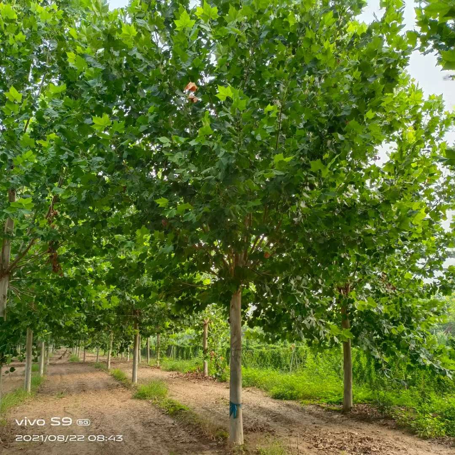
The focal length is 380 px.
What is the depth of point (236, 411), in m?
5.625
